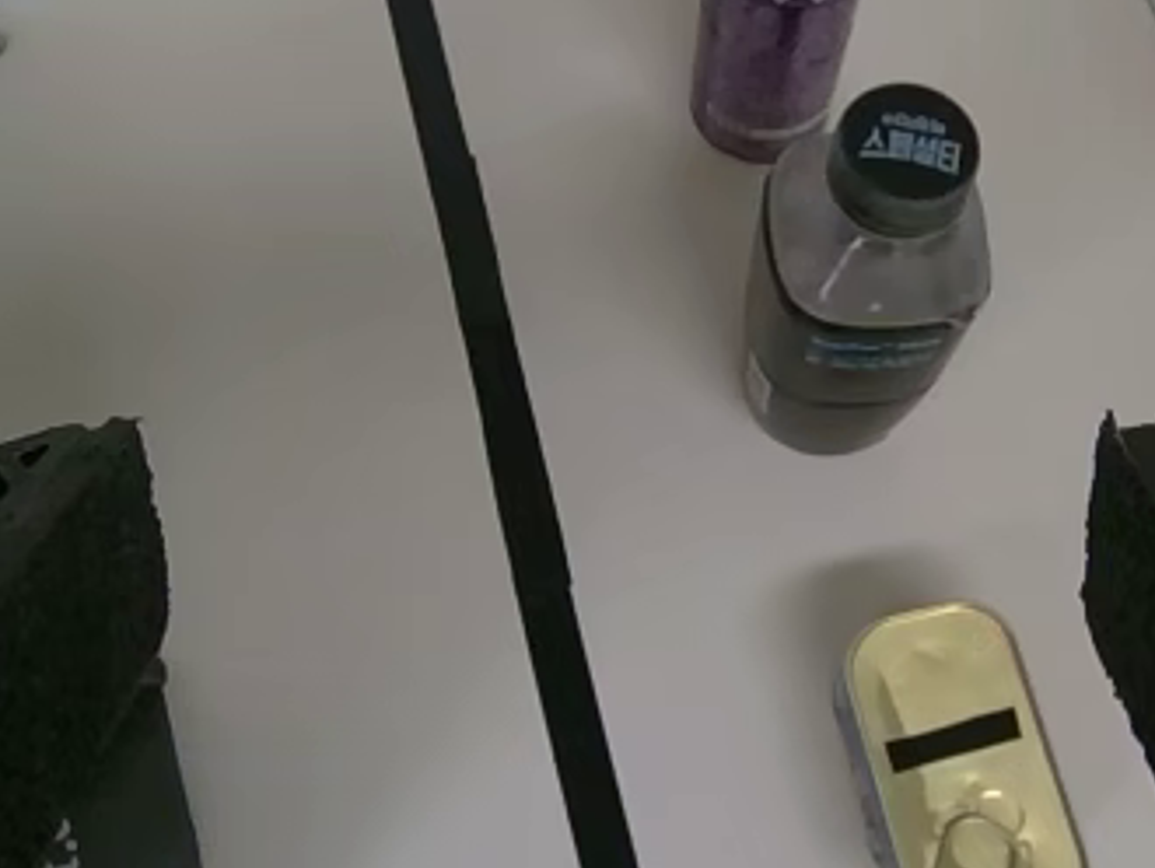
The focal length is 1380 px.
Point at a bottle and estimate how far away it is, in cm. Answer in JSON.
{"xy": [873, 274], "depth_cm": 39.0}
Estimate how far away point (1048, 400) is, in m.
0.52
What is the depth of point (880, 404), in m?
0.45
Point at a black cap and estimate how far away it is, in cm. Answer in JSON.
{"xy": [904, 145], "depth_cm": 36.8}
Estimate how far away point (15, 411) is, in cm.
49.1
